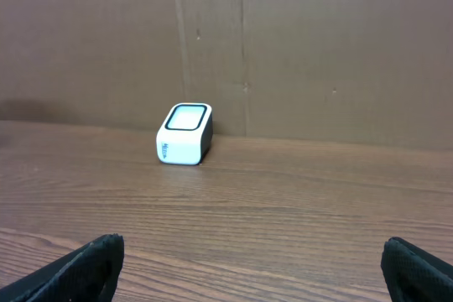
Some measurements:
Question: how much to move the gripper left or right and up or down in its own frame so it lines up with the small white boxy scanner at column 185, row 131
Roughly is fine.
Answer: Left: 13 centimetres / down: 11 centimetres

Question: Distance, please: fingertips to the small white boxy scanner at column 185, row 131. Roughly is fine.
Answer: Around 45 centimetres

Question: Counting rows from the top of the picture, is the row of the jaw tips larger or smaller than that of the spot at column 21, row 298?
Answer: Smaller

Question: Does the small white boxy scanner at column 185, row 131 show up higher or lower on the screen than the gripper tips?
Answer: Higher

